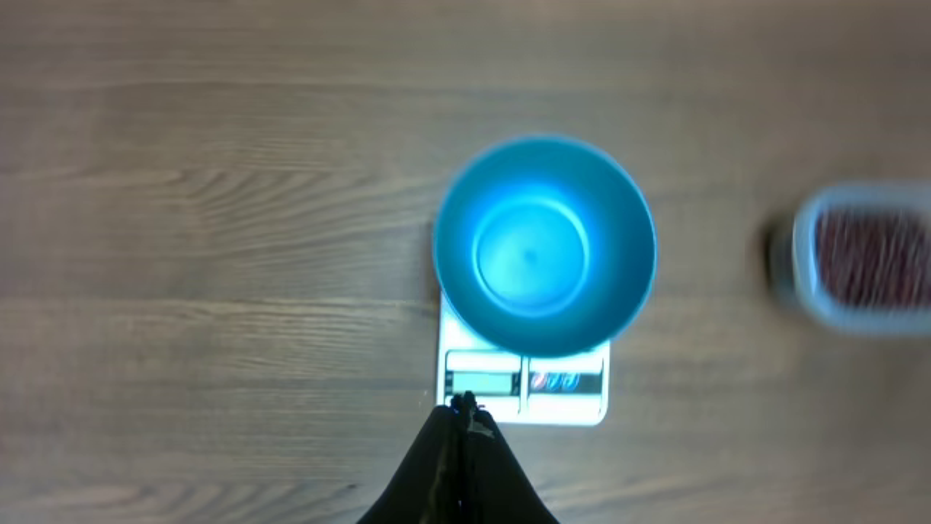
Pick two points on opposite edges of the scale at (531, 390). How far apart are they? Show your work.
Physical size ≈ 15.9 cm
Opposite edges: (438, 349), (607, 396)
Size in the image = sqrt((607 - 438)^2 + (396 - 349)^2) = 175 px
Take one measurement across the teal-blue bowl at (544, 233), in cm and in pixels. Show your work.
Physical size ≈ 16.7 cm
Opposite edges: (545, 137), (545, 355)
Size in the image = 355 - 137 = 218 px
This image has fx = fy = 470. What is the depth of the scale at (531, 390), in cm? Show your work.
Distance = focal length * physical size / size in the image = 470 * 15.9 / 175 = 42.7 cm
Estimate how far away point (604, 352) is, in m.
0.427
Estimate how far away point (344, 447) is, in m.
0.423
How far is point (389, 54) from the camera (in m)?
0.469
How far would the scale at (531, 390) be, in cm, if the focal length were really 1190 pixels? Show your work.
Distance = focal length * physical size / size in the image = 1190 * 15.9 / 175 = 108.1 cm
